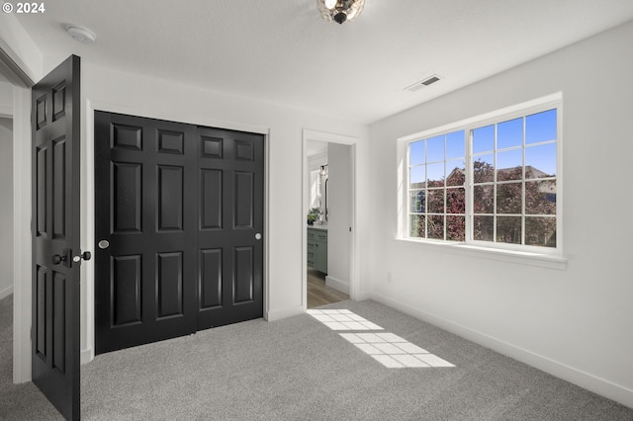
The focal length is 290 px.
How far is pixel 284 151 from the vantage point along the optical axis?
11.1 ft

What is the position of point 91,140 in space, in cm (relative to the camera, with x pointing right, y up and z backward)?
(-186, 58, -242)

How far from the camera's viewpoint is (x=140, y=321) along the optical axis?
105 inches

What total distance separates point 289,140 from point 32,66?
2.16 meters

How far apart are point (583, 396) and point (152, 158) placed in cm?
380

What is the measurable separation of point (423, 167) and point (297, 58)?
2.00m

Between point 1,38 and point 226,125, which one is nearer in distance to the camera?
point 1,38

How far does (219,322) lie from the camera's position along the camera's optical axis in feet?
10.0

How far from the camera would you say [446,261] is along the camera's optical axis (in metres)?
3.08

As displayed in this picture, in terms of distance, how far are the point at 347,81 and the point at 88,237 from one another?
2.61m

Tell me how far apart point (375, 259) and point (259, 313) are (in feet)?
5.53

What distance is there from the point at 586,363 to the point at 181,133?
377cm

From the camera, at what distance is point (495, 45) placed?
2145 mm

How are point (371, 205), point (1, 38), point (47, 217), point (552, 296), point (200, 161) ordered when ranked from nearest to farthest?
1. point (1, 38)
2. point (47, 217)
3. point (552, 296)
4. point (200, 161)
5. point (371, 205)

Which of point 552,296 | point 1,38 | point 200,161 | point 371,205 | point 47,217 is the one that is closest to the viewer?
point 1,38

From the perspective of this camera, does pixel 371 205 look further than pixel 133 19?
Yes

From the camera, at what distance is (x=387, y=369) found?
2305 mm

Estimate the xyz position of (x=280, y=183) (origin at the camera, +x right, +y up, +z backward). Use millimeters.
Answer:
(-412, 310, -3344)

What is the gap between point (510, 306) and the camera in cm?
253

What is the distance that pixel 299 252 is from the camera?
349 cm

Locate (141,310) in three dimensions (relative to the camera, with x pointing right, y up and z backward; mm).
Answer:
(-1587, -913, -2666)

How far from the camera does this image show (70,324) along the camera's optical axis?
169cm

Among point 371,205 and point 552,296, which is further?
point 371,205
